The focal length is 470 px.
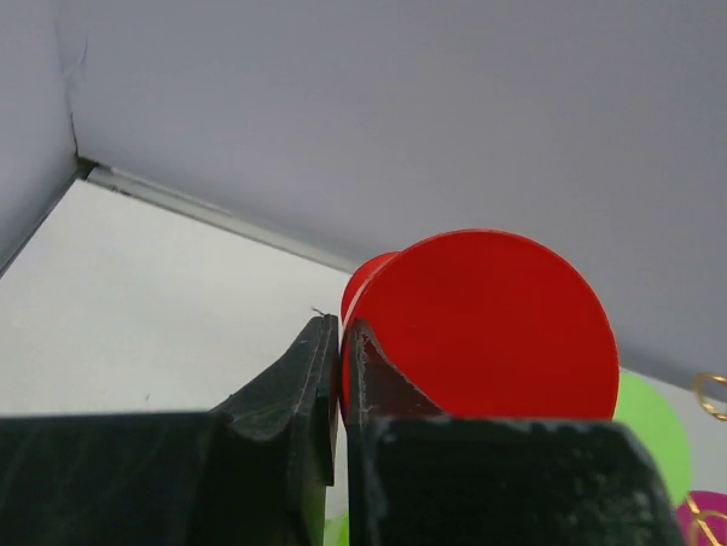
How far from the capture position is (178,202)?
670 mm

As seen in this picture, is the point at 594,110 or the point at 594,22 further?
the point at 594,110

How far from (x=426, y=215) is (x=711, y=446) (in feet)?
1.994

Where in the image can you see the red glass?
(492, 321)

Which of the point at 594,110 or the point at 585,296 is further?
the point at 594,110

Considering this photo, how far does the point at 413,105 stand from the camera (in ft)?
1.624

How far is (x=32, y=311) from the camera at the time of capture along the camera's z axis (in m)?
0.518

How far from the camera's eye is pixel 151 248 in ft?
1.992

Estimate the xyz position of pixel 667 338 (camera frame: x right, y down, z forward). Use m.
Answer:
(0.479, 0.104, 0.739)

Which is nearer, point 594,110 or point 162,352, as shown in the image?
point 594,110

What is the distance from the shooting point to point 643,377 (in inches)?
31.01

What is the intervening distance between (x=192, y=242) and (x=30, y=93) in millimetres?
238

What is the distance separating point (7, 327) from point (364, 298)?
525 millimetres

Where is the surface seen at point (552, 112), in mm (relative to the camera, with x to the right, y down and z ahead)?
(190, -161, 472)

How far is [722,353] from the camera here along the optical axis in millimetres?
744

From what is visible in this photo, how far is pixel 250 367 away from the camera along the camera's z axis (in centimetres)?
56.4

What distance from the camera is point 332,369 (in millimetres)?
104

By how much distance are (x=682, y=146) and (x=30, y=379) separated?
0.708 m
